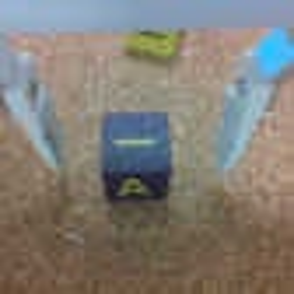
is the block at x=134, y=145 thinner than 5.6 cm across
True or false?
true
